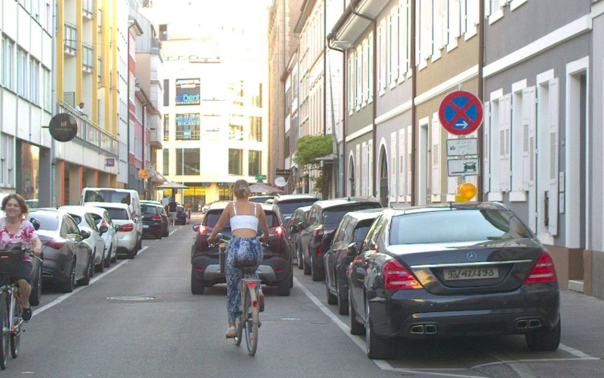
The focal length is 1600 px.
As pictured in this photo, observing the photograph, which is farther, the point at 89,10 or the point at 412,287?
the point at 89,10

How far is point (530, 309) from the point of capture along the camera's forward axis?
1462 centimetres

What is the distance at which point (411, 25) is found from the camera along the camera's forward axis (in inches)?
1875

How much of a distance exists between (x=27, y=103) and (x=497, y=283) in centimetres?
3443

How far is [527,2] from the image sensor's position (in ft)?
96.1

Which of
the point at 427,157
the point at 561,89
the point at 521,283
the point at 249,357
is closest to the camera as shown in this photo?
the point at 521,283

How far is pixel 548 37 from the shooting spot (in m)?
27.5

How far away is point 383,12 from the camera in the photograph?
177 ft

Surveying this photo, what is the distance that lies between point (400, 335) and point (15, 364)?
3.61 metres

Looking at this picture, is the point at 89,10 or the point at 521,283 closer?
the point at 521,283

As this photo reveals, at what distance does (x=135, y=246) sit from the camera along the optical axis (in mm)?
43795

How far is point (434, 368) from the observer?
15.2m

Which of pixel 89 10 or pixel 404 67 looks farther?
pixel 89 10

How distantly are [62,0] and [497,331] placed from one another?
45816 millimetres

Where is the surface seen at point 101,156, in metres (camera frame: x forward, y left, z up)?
(74.39, 9.40, 1.50)

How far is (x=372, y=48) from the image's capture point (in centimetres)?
6219

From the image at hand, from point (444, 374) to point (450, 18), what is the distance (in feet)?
85.5

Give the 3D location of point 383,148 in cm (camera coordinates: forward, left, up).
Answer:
(5690, -287, 143)

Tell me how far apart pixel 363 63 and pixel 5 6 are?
24.7 m

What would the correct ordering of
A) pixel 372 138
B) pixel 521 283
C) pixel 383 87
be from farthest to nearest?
1. pixel 372 138
2. pixel 383 87
3. pixel 521 283

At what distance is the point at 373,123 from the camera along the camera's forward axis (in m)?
60.6

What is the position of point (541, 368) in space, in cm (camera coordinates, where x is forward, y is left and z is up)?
(1449, -217, -162)

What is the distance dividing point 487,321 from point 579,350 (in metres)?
1.89
